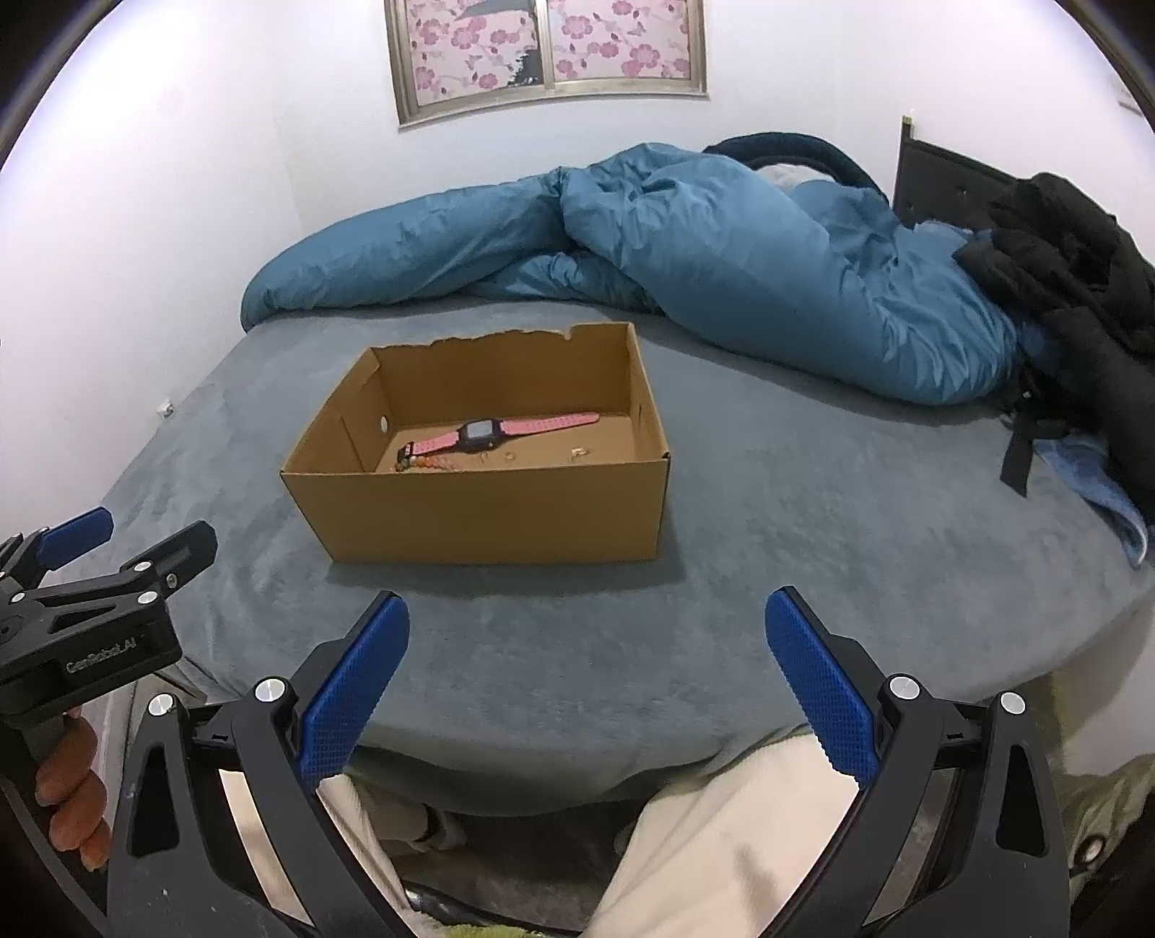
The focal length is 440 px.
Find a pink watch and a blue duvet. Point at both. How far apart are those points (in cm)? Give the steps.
Pink watch: pixel (478, 434), depth ~ 46.7 cm
Blue duvet: pixel (812, 278), depth ~ 43.8 cm
Difference in the image plane ~ 42.4 cm
Depth difference = 46.7 - 43.8 = 2.9 cm
Straight-line distance = sqrt(difference in the image plane**2 + depth difference**2) = sqrt(42.4**2 + 2.9**2) = 42.5 cm
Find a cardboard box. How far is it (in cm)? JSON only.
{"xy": [531, 499], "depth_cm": 30.3}
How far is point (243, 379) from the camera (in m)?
0.649
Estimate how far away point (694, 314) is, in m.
0.583
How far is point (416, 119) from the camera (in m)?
1.424
